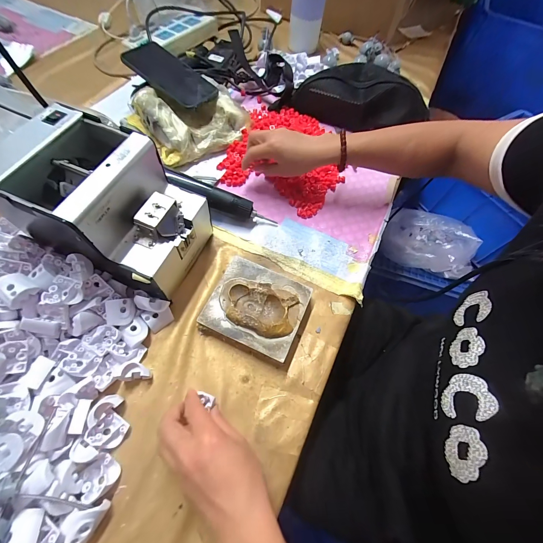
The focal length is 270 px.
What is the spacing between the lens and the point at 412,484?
0.906ft

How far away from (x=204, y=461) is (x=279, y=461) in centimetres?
10.2

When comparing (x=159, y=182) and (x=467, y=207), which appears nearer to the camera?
(x=159, y=182)

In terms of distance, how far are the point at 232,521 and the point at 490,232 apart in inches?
39.76

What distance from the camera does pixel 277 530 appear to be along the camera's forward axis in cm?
20.5

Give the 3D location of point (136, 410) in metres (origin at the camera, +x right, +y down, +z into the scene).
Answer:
(-0.150, 0.154, 0.297)

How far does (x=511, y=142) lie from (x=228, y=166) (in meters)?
0.376

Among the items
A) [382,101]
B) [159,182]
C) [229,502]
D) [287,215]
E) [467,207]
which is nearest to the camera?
[229,502]

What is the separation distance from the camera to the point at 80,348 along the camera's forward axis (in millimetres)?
298

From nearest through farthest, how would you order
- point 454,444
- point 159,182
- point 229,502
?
point 454,444, point 229,502, point 159,182

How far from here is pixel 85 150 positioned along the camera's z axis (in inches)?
12.78

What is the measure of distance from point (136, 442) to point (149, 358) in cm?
8.6

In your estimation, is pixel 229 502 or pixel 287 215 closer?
pixel 229 502

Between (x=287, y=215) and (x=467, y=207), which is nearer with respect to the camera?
(x=287, y=215)

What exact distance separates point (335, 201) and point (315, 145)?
0.105 meters

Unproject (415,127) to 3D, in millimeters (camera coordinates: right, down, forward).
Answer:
(201, -202, 375)

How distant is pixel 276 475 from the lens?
0.920 feet

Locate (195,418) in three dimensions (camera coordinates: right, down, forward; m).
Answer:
(-0.071, 0.139, 0.252)

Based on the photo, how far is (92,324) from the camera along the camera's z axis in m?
0.314

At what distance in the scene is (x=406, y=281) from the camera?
856 mm

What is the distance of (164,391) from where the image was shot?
1.004 feet

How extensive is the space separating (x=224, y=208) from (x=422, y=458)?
1.274ft

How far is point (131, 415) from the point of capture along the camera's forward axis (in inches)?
11.57
